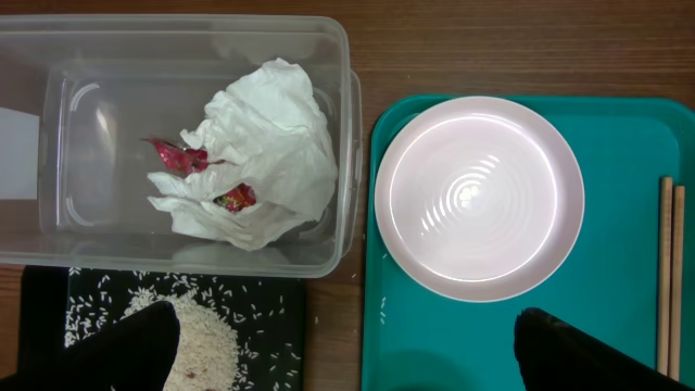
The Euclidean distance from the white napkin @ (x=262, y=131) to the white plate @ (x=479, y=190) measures 8.3 inches.
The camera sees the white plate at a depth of 13.1 inches.
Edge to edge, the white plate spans 7.2 inches.
